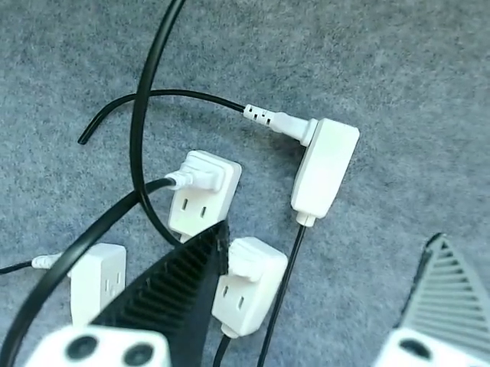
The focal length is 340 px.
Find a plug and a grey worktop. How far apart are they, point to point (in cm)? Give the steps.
Plug: pixel (325, 164), depth: about 16.6 cm
Grey worktop: pixel (398, 69), depth: about 18.2 cm
Offset in the image plane: about 6.6 cm
Depth offset = 18.2 - 16.6 = 1.6 cm
Straight-line distance = sqrt(offset in the image plane^2 + depth offset^2) = sqrt(6.6^2 + 1.6^2) = 6.8 cm
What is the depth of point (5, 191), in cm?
23.6
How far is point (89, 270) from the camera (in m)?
0.195
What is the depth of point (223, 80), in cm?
20.0
